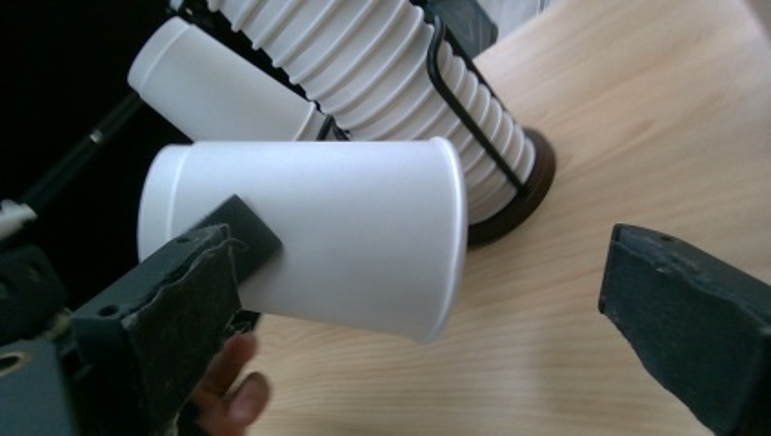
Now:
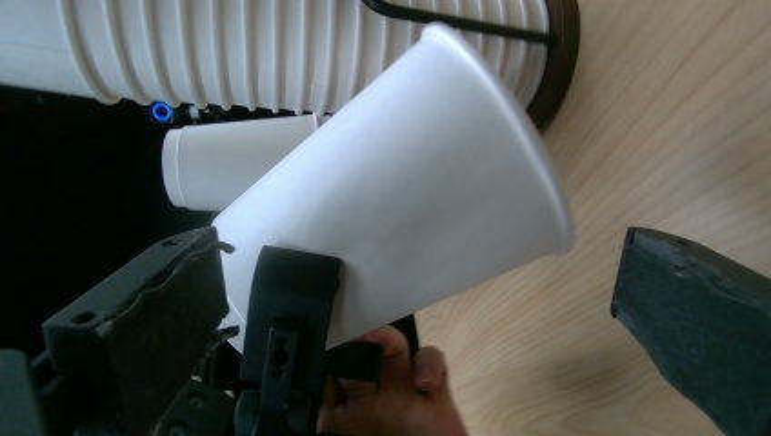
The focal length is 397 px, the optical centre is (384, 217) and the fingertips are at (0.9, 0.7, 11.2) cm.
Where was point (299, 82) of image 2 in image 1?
[334, 79]
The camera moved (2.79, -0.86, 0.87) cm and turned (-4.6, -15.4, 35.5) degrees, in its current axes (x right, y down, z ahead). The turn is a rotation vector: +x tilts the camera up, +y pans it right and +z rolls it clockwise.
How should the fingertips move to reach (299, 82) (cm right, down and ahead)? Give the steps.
Match in image 1: (334, 79)
Lens distortion: small
With the camera's turn undone = (334, 79) rotated by (4.6, 15.4, -35.5) degrees = (354, 72)
Disparity in x = 354 - 299 = 55 px
Pixels from centre = 354 - 384 = -30 px
Depth = (focal length * move right - pixels from centre * move ahead) / disparity = (397 * 2.79 - (-30) * 0.87) / 55 = (1107.63 - (-26.1)) / 55 = 1133.73 / 55 = 20.6 cm
Right of the camera = (x - centre x) * depth / focal length = (299 - 384) * 20.6 / 397 = -4.4 cm
Down from the camera = (y - centre y) * depth / focal length = (82 - 217) * 20.6 / 397 = -7.0 cm
From the fingertips = (right, down, depth) - fingertips = (-4.4, -7.0, 20.6) - (0.9, 0.7, 11.2) = (-5.3, -7.7, 9.4) cm
Between the fingers? no
